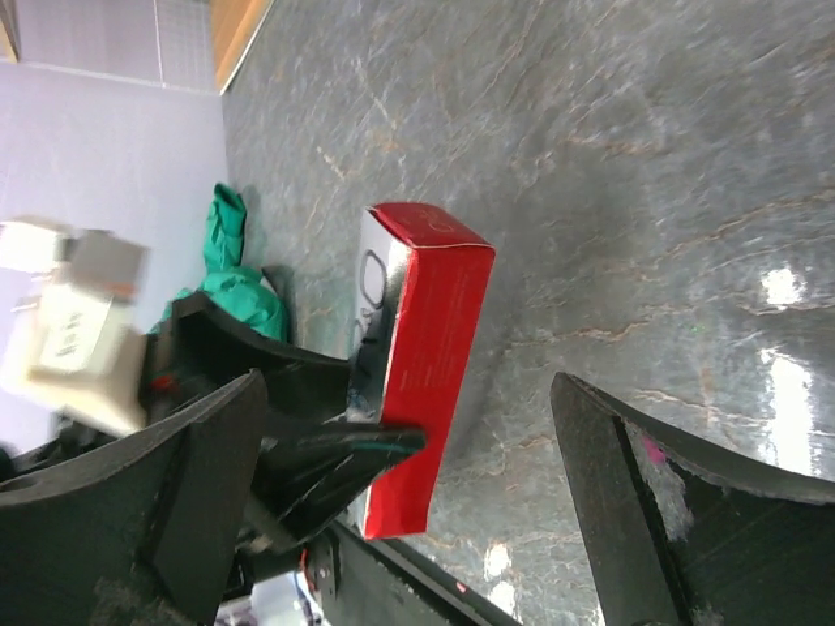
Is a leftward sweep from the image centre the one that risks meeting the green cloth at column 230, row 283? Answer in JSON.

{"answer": "yes"}

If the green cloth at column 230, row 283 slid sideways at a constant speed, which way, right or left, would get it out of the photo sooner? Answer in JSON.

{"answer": "left"}

